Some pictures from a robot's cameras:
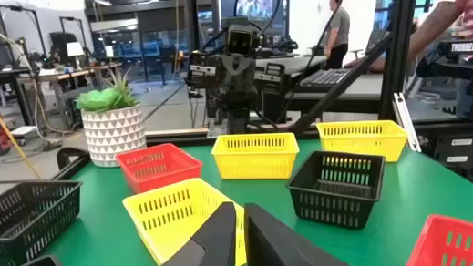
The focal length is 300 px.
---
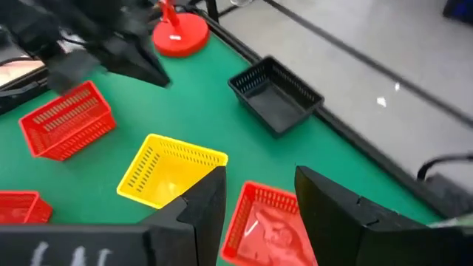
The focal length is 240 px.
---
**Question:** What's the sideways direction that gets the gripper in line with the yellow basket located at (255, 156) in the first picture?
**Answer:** right

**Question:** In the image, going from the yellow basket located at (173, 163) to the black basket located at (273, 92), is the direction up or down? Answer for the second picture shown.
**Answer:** up

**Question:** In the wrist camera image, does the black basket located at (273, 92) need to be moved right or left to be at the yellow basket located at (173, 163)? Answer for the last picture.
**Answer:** left

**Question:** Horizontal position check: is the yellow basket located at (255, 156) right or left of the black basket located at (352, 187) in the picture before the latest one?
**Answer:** left

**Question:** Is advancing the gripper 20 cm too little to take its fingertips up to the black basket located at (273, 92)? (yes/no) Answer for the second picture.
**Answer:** yes

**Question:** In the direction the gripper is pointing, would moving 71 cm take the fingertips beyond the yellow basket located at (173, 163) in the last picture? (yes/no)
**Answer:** yes

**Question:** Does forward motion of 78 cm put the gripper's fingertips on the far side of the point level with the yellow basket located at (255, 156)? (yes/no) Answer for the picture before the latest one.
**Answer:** yes

